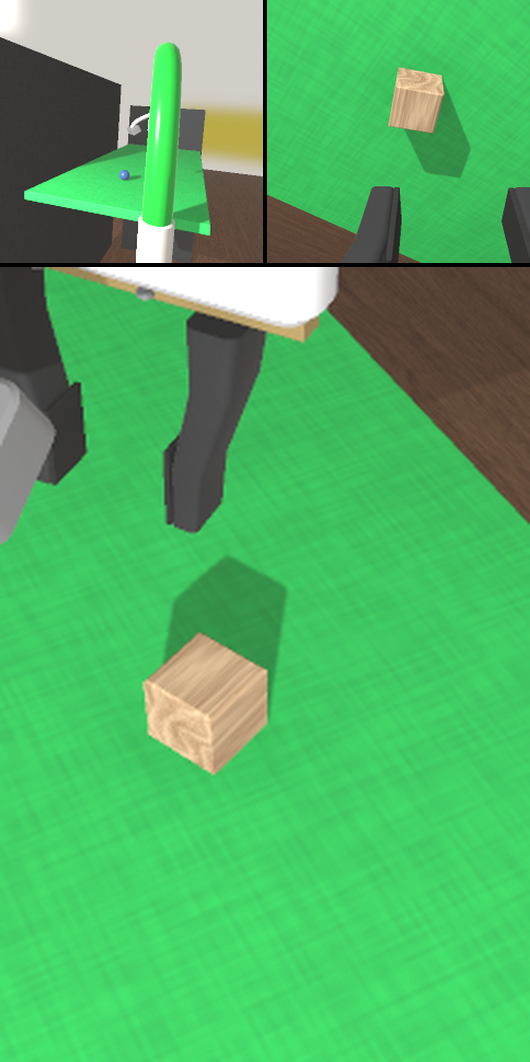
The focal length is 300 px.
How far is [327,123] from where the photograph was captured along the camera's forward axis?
0.823 ft

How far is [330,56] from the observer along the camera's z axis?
218mm

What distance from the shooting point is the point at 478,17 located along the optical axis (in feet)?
0.635

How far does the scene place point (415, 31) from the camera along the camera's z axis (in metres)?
0.202

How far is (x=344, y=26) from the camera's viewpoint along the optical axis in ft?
0.671

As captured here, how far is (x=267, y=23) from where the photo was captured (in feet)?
0.682

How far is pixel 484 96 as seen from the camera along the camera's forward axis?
0.743 ft

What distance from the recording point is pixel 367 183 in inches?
11.25
